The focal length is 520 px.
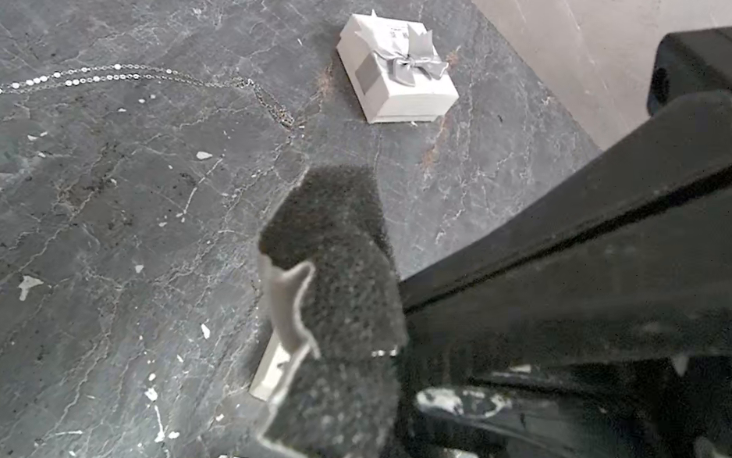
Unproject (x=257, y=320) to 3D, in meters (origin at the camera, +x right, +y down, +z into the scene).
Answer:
(-0.058, 0.046, 0.299)

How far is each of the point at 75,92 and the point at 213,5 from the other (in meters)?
0.125

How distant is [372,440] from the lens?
79 millimetres

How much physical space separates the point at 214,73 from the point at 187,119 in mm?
43

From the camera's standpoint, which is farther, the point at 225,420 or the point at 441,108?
the point at 441,108

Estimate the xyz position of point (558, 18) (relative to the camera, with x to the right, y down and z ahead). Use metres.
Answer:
(0.229, -0.234, 0.590)

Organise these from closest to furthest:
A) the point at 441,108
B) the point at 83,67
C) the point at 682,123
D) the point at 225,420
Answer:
1. the point at 682,123
2. the point at 225,420
3. the point at 83,67
4. the point at 441,108

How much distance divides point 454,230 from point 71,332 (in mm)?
255

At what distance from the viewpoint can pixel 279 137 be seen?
36.1cm

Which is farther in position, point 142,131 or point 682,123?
point 142,131

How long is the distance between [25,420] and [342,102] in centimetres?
26.8

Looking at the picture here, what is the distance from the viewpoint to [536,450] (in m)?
0.088

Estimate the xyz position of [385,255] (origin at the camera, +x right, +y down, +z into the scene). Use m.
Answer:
(0.004, 0.004, 0.083)

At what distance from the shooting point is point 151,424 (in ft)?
0.836

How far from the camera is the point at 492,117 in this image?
0.495 meters

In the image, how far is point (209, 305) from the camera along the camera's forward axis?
0.290m

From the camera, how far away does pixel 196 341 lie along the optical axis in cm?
27.9

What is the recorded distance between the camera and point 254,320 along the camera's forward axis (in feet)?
0.976

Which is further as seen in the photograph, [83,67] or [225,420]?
[83,67]

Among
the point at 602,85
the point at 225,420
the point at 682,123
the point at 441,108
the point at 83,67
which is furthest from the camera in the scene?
the point at 602,85

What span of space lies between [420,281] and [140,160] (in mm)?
267

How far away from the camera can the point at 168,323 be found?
27.6cm
